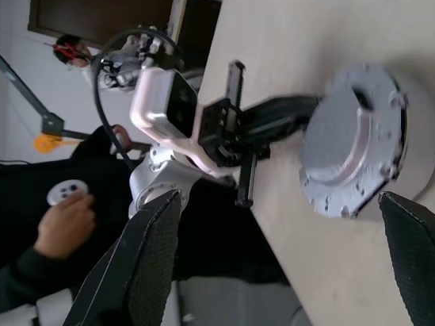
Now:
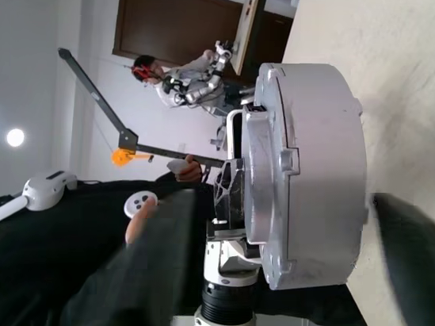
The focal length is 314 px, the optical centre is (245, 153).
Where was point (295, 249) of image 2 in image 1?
moved
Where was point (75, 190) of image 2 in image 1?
out of view
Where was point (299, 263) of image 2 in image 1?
moved
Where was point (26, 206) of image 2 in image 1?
out of view
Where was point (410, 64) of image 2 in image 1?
[294, 46]
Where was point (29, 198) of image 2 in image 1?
out of view
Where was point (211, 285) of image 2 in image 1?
hidden
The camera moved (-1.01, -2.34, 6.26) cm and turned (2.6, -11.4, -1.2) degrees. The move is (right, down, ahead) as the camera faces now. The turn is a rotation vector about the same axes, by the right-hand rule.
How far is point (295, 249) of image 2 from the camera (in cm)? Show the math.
Same point in image 1: it moved, so can't triangulate
Estimated depth ≈ 8.7 cm
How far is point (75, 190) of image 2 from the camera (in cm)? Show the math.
Same point in image 1: out of view, so can't triangulate
Estimated depth ≈ 74.5 cm
